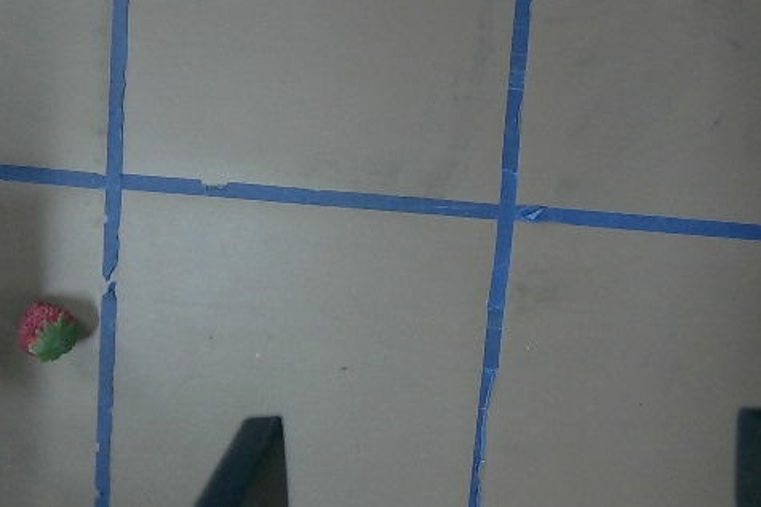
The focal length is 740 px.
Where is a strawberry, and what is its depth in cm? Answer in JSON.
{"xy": [48, 328], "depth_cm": 44.5}
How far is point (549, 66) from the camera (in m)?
0.45
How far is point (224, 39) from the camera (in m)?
0.45
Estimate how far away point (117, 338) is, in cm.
47.1
